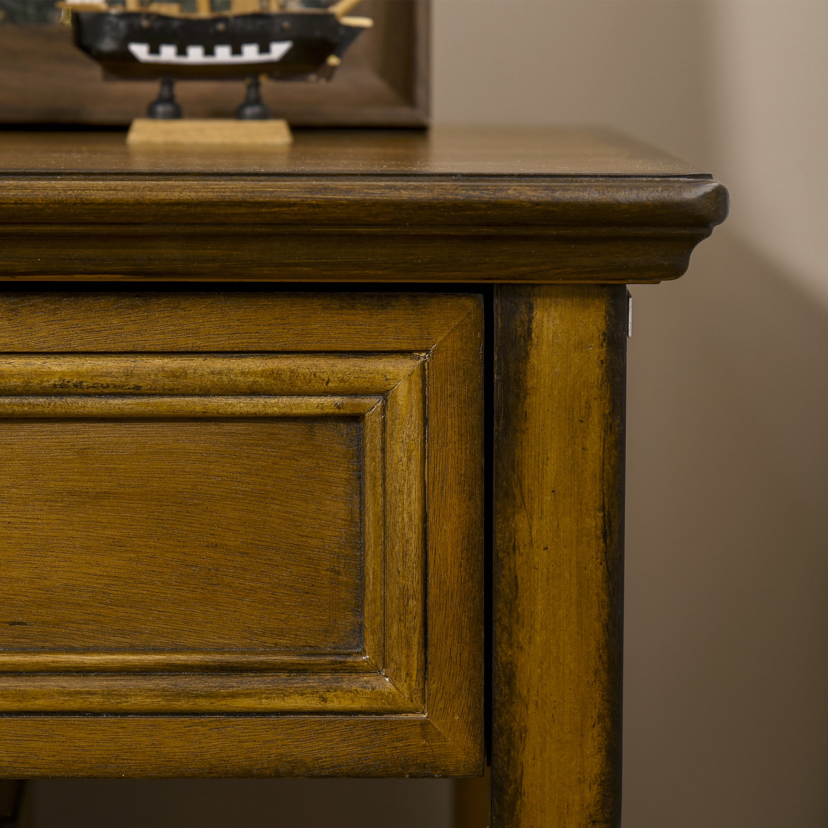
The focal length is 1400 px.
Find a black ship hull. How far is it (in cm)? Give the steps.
Pixel: (214, 46)
Edge pixels: (75, 41), (348, 46)
Size in the image = sqrt((348 - 75)^2 + (46 - 41)^2) = 273 px
Real size: about 10.8 cm
Distance from the camera = focal length * real size / size in the image = 1400 * 10.8 / 273 = 55.4 cm
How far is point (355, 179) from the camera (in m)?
0.374
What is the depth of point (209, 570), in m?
0.397
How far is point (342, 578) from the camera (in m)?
0.398
